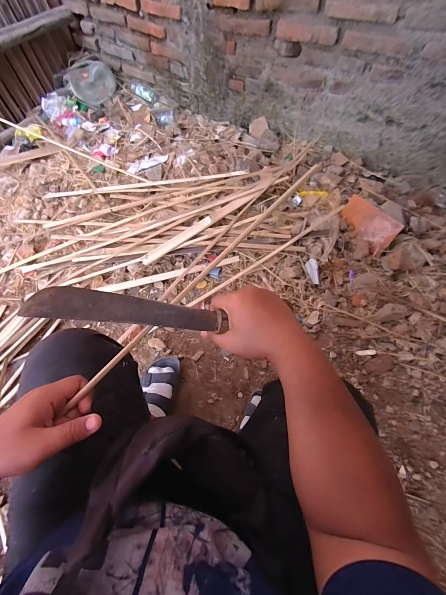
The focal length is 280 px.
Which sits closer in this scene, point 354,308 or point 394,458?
point 394,458

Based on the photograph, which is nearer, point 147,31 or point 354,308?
point 354,308

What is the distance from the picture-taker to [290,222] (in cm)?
100.3

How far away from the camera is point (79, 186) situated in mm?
1189

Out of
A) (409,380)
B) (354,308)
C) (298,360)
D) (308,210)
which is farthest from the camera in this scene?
(308,210)

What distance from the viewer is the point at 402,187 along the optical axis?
3.636 feet

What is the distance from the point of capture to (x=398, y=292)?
91.5 centimetres

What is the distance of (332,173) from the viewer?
1139mm

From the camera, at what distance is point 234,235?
0.974 meters

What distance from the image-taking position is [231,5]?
101.1 centimetres

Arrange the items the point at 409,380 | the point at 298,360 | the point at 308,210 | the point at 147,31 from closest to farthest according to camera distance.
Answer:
the point at 298,360 < the point at 409,380 < the point at 308,210 < the point at 147,31

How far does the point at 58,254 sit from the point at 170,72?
3.201ft

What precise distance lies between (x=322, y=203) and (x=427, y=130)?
17.85 inches

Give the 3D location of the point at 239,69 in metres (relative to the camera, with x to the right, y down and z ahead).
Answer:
(0.069, -0.935, 1.158)

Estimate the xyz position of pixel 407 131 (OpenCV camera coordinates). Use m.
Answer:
(0.695, -0.627, 1.065)

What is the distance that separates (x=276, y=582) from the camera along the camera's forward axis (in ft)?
1.016

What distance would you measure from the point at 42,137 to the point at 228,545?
5.423ft

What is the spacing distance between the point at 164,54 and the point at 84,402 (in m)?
1.500

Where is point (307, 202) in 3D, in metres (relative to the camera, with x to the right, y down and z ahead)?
(0.328, -0.366, 1.095)

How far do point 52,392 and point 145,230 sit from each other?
0.784m

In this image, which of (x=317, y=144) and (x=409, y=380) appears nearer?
(x=409, y=380)

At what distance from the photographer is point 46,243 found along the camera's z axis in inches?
42.14

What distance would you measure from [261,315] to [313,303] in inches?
24.49
